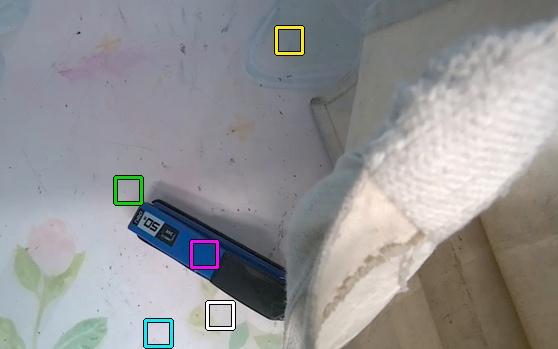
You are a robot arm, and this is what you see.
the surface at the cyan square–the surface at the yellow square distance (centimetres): 27
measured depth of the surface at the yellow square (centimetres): 32
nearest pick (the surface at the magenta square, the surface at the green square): surface at the magenta square
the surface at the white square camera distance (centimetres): 29
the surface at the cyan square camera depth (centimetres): 29
